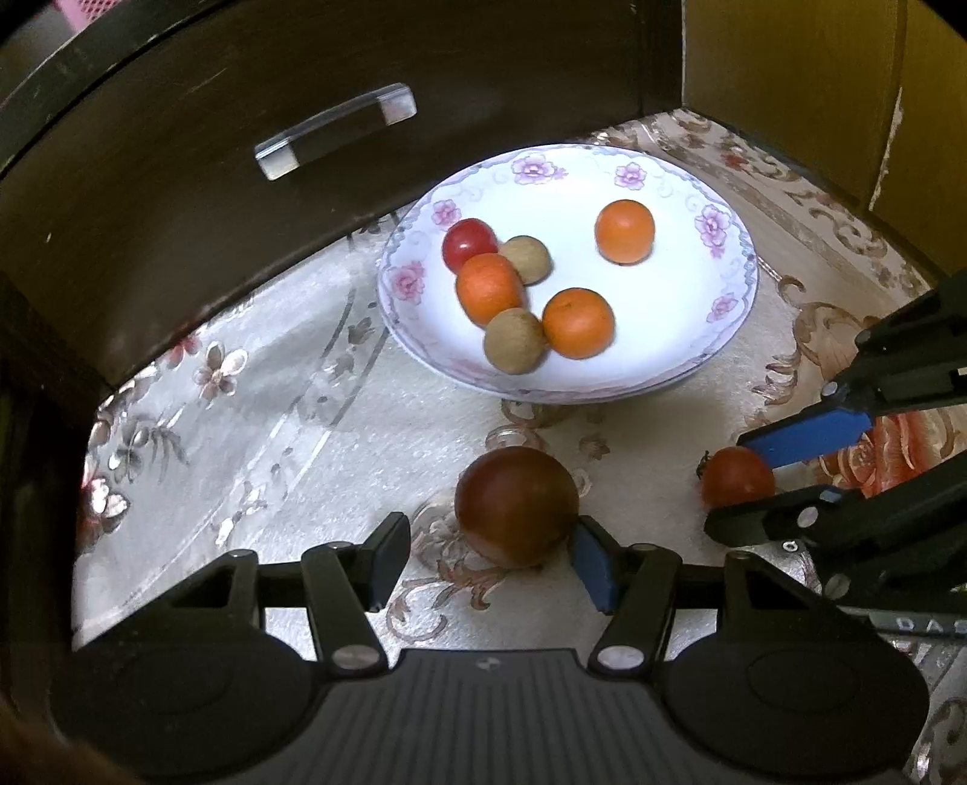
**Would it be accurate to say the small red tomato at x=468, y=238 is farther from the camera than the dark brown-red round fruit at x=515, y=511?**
Yes

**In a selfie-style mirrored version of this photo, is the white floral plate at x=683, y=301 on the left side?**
Yes

